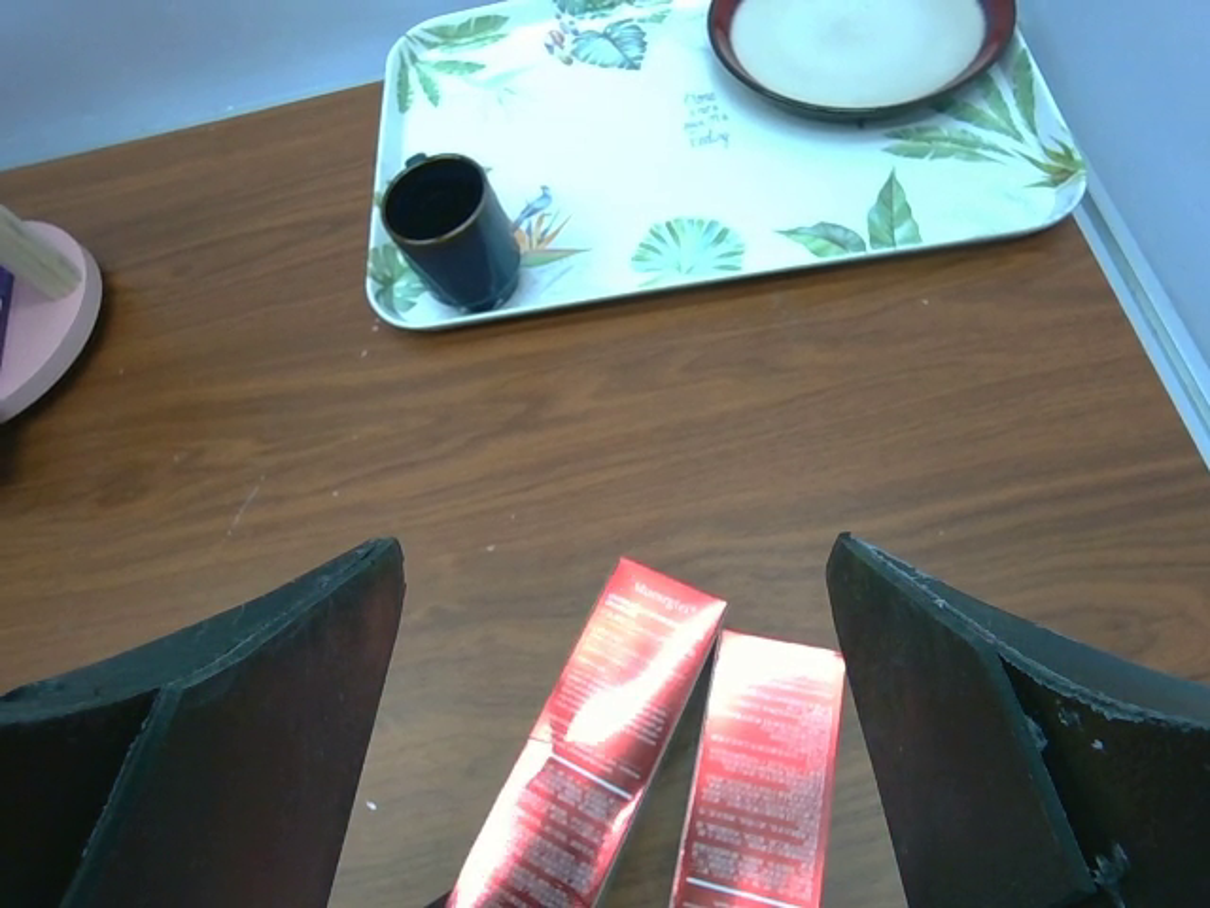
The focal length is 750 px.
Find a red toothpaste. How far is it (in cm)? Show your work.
Pixel: (549, 842)
Edge pixels: (534, 728), (647, 785)
Span in the image = sqrt((647 - 534)^2 + (785 - 728)^2) = 127 px
Real span ≈ 5.4 cm
Depth = focal length * real span / span in the image = 750 * 5.4 / 127 = 31.9 cm
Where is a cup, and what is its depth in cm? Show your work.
Pixel: (460, 237)
Edge pixels: (413, 157), (491, 308)
Span in the image = sqrt((491 - 413)^2 + (308 - 157)^2) = 170 px
Real span ≈ 9.6 cm
Depth = focal length * real span / span in the image = 750 * 9.6 / 170 = 42.4 cm
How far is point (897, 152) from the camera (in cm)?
47.5
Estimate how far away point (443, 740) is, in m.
0.370
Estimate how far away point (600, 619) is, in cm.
34.0
